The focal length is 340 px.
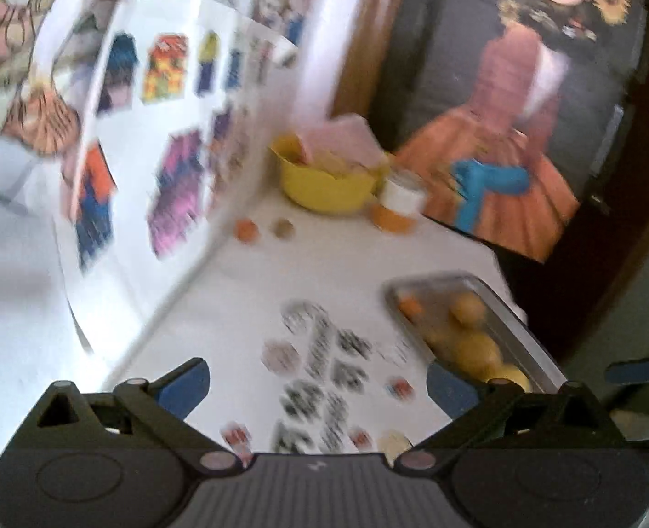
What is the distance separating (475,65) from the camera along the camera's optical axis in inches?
27.73

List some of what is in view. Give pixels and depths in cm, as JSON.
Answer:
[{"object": "little orange fruit", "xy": [247, 229], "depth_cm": 46.1}, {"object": "white tabletop", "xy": [315, 263], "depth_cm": 47.2}, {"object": "shallow metal tray", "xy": [512, 327], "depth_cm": 45.3}, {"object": "yellow plastic bowl", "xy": [325, 187], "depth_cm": 53.0}]

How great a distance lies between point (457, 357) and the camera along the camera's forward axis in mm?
357

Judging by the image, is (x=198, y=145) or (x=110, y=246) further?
(x=198, y=145)

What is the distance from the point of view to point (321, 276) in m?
0.452

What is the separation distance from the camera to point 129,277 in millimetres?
233

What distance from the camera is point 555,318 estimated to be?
0.963 meters

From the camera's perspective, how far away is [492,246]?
0.977 m

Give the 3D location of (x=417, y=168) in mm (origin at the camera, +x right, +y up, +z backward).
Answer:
(256, 266, -893)

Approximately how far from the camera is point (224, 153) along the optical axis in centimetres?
33.7

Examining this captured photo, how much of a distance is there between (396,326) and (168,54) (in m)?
0.372

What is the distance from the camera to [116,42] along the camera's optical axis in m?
0.129

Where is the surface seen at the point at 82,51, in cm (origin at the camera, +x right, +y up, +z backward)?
(-11.9, 10.8, -11.1)

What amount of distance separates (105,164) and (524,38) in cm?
96.0

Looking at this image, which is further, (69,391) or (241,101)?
(241,101)

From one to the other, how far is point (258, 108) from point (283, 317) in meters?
0.280

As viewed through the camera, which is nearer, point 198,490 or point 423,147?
point 198,490

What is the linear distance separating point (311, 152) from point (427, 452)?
502mm
